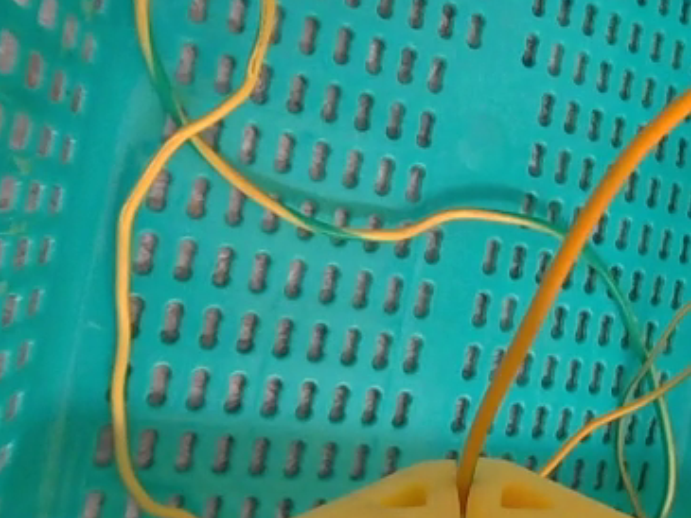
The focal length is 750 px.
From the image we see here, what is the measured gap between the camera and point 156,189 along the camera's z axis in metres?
0.180

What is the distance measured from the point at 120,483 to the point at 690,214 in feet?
0.605

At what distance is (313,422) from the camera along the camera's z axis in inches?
7.69

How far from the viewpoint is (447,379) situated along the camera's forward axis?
0.206m

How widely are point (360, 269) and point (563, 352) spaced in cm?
6.9

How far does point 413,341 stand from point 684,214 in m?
0.101

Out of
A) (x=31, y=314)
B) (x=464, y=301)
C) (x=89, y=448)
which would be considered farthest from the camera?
(x=464, y=301)

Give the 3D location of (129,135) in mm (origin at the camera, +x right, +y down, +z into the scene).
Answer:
(-48, -28, 173)

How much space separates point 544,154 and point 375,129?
0.052 m

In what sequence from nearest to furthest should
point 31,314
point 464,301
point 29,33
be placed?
point 29,33 < point 31,314 < point 464,301

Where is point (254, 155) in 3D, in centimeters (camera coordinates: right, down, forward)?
(-2.2, -2.5, 18.5)

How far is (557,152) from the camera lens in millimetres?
211

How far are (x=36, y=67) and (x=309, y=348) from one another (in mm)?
96

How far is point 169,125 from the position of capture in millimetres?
179

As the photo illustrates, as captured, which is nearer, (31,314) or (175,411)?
(31,314)

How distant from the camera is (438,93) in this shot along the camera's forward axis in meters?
0.198

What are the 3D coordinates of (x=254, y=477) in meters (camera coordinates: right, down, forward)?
(-0.022, 0.054, 0.192)

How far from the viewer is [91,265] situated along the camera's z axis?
174mm

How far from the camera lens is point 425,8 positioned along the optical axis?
7.69 inches

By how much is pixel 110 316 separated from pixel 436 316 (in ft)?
0.268

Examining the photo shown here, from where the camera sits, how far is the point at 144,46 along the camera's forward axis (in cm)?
17.0

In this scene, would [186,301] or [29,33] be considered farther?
[186,301]

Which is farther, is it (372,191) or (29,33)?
(372,191)
